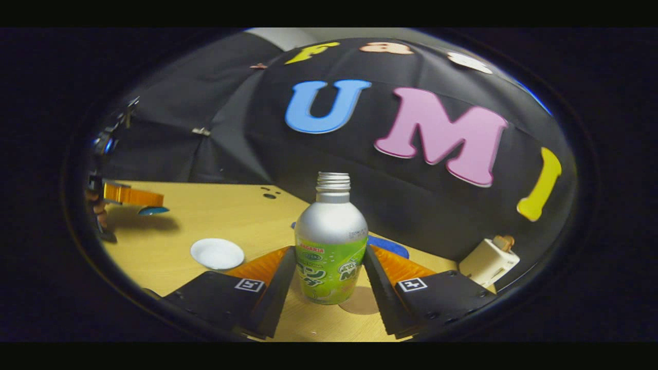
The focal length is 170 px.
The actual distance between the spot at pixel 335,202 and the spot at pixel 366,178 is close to 39.5 centimeters.
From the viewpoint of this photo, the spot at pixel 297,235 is 12.5 centimeters away.
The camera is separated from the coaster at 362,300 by 22.1 centimeters.
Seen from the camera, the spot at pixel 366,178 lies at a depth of 49.9 centimeters.
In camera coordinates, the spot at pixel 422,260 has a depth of 43.5 centimeters.
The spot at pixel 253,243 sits 30.3 centimeters from the camera.
